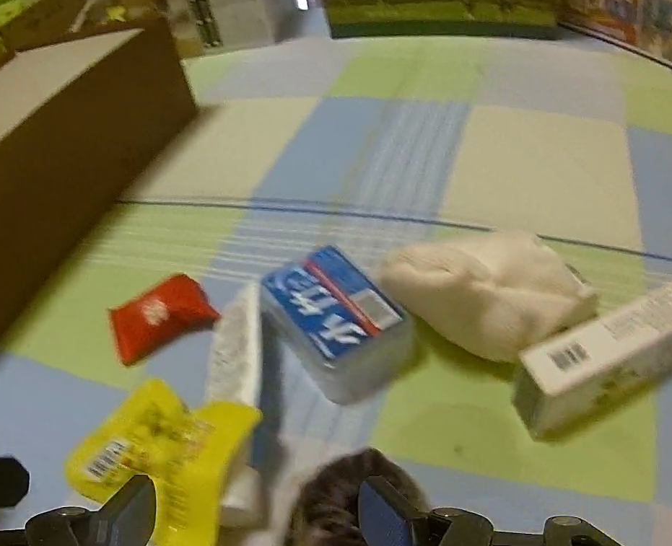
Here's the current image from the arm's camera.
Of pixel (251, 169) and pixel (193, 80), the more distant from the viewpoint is pixel (193, 80).
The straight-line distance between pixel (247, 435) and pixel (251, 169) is 0.274 m.
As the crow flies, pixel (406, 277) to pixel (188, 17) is 0.533 m.
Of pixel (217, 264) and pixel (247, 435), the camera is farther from pixel (217, 264).
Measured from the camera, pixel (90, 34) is 0.505 m away.
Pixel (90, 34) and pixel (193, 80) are 0.144 m apart.
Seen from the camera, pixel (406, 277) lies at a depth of 0.264 m.
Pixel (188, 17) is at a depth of 0.621 m.
